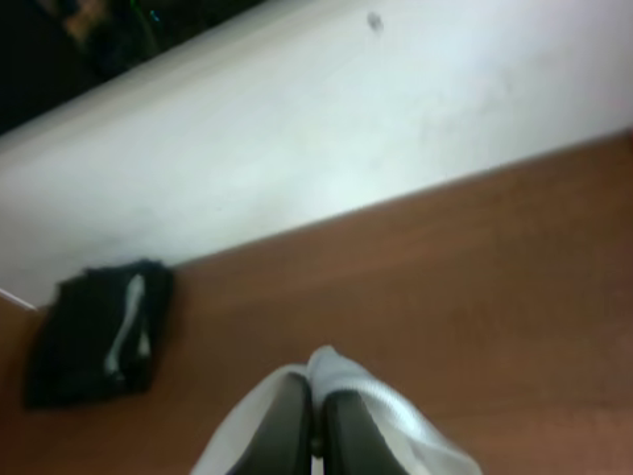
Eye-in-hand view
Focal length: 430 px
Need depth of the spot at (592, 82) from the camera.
63.0 cm
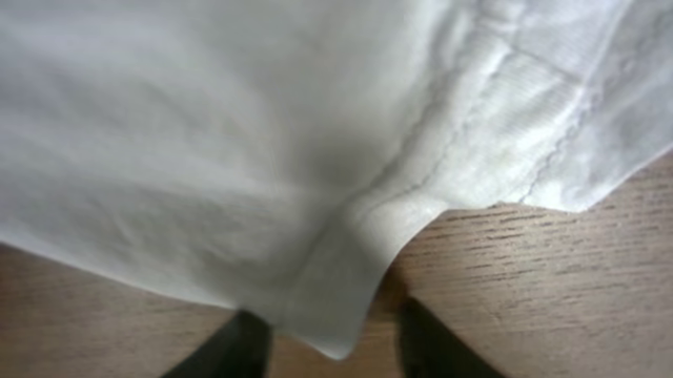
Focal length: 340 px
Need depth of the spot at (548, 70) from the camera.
6.7 cm
